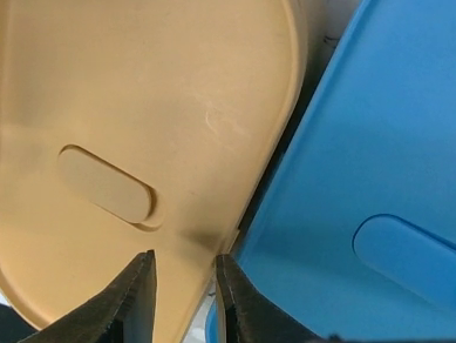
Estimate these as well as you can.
Is the lid seen at (150,48) within a radius of 1 inch around the gripper fingertips?

no

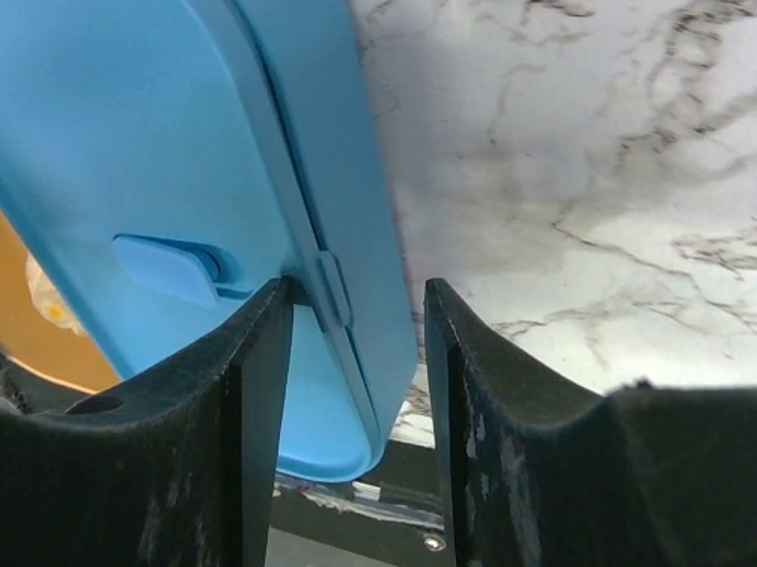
Is the blue lid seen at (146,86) within a radius of 2 inches around the gripper fingertips?

no

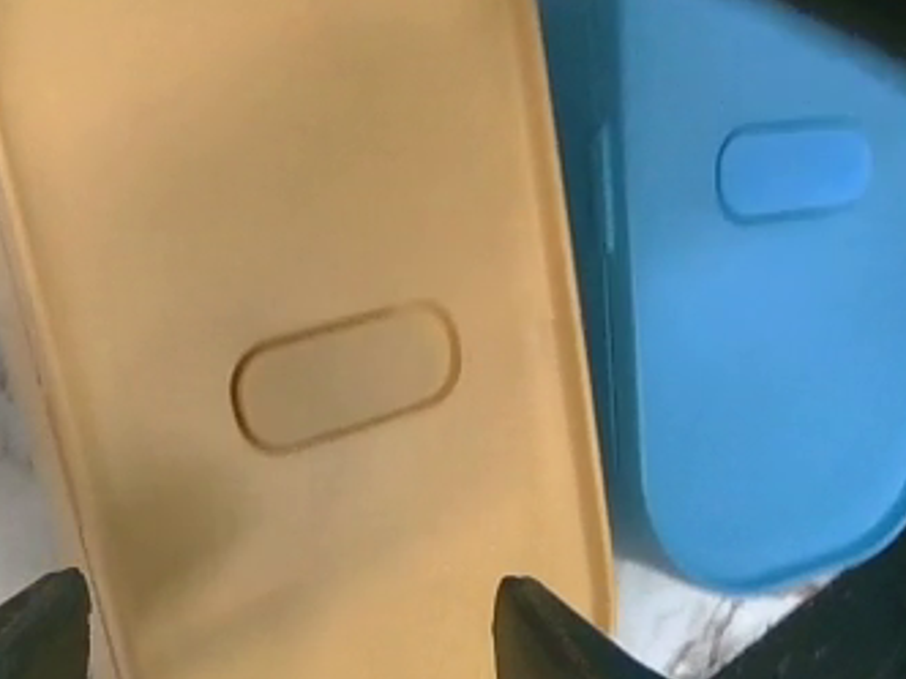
Is the blue lid within a radius of 7 inches around the gripper fingertips?

yes

